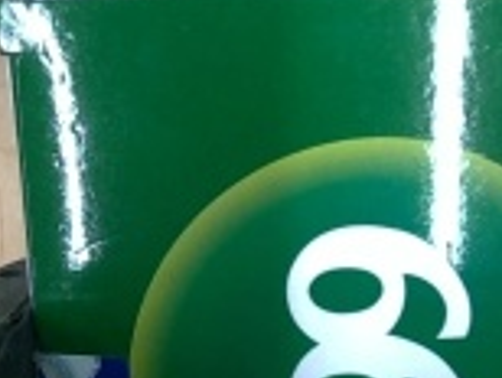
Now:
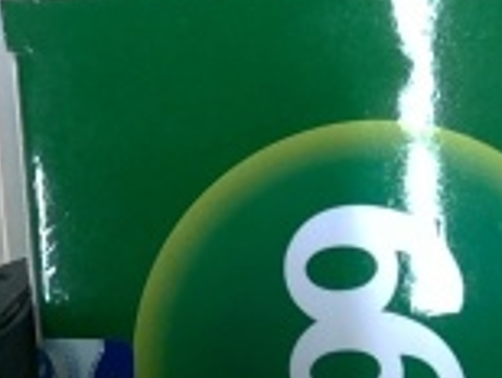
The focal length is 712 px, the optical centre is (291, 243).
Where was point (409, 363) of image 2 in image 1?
moved
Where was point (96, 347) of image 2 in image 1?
moved
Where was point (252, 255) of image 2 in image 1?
moved
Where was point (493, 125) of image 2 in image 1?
moved
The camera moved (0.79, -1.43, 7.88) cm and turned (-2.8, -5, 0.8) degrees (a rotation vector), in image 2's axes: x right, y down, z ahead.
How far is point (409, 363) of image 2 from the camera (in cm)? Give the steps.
In image 1: it moved, so can't triangulate
Estimated depth ≈ 7.4 cm
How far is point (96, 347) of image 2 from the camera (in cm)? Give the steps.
In image 1: it moved, so can't triangulate
Estimated depth ≈ 7.6 cm
